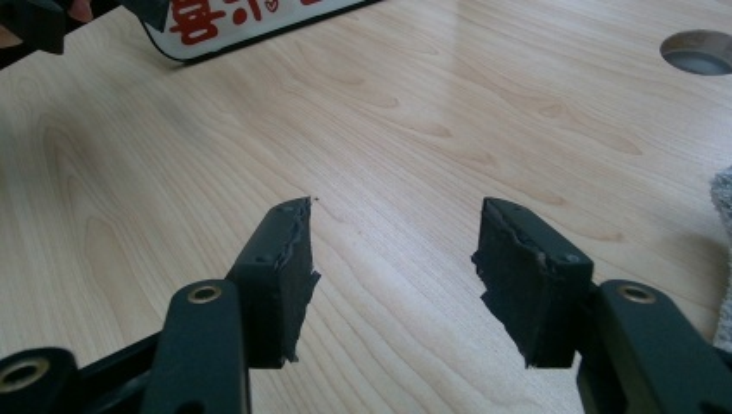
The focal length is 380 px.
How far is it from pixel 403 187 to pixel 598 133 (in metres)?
0.12

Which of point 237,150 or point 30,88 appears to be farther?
point 30,88

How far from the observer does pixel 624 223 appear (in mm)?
196

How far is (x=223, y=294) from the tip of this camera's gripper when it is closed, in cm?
5.7

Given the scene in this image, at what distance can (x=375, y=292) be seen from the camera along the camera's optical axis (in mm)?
201

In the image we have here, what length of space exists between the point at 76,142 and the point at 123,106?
0.168ft

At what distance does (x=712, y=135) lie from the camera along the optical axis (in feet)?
0.71

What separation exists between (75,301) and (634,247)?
1.069 feet

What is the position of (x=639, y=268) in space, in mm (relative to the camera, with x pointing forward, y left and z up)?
(182, -135, -30)

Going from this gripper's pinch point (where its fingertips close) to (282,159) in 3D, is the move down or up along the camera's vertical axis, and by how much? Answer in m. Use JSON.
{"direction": "up", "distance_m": 0.041}

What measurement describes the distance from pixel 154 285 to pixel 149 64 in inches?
10.45

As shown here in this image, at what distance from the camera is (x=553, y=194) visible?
214mm

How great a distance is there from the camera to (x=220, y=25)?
35.0 cm

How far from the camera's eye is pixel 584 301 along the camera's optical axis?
71 millimetres

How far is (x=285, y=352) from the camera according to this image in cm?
7.7

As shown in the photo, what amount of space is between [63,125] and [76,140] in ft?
0.12

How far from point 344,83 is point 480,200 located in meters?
0.15

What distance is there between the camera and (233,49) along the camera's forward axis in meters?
0.37

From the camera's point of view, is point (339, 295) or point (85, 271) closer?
point (339, 295)

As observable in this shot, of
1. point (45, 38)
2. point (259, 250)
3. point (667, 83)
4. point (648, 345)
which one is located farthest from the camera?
point (667, 83)

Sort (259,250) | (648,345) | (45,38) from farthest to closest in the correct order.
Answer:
(45,38) → (259,250) → (648,345)

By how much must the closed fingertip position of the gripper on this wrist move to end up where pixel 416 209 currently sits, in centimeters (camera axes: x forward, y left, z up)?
(11.3, -2.2, 0.5)

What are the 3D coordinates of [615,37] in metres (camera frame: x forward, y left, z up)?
(0.277, -0.186, 0.126)

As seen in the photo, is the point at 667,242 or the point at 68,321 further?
the point at 68,321

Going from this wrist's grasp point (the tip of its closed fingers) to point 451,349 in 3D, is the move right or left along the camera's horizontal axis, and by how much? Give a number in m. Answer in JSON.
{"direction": "right", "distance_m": 0.032}

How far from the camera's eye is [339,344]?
190 millimetres

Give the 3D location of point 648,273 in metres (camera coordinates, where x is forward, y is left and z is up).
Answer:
(0.180, -0.137, -0.032)
